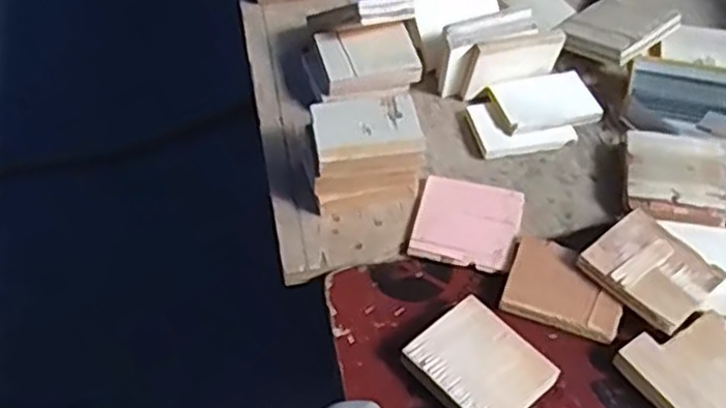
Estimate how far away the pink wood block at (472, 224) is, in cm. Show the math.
Opposite edges: (415, 210), (520, 233)
Real size: about 9.5 cm
Size in the image = sqrt((520 - 415)^2 + (233 - 210)^2) = 107 px
Focal length: about 740 px
Distance = focal length * real size / size in the image = 740 * 9.5 / 107 = 65.7 cm
